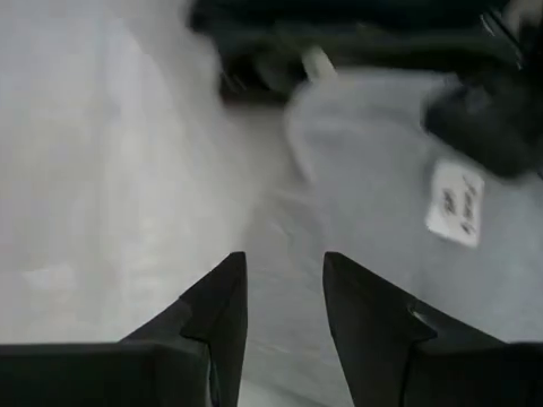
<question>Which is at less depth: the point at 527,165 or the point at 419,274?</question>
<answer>the point at 527,165</answer>
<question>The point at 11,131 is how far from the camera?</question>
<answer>roughly 281mm</answer>
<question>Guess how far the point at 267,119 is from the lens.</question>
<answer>roughly 304mm</answer>
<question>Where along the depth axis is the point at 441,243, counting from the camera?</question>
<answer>roughly 253mm</answer>
